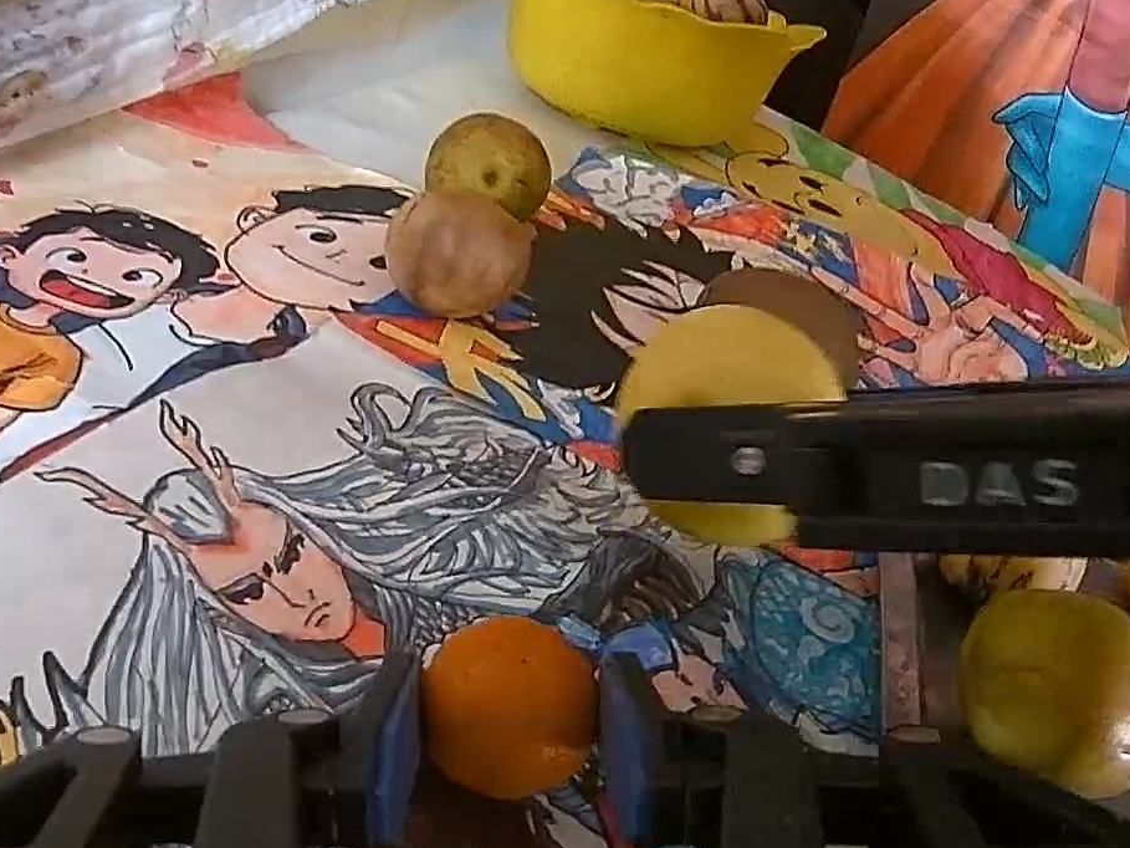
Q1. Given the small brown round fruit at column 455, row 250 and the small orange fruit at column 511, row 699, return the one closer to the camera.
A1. the small orange fruit

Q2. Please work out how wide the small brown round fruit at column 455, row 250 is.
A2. 5 centimeters

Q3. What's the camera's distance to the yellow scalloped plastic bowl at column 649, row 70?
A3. 49 centimeters

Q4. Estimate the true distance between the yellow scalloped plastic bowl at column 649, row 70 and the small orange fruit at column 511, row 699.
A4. 44 centimeters

